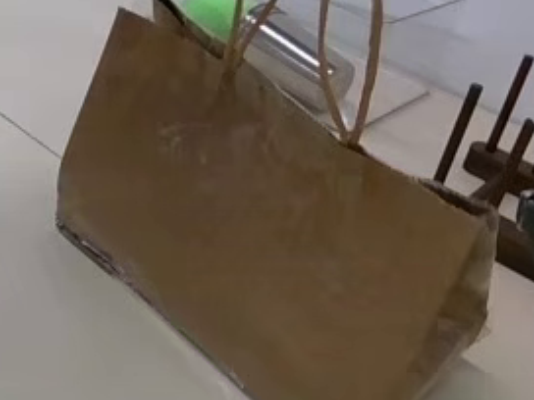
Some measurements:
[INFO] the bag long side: 7.8 inches
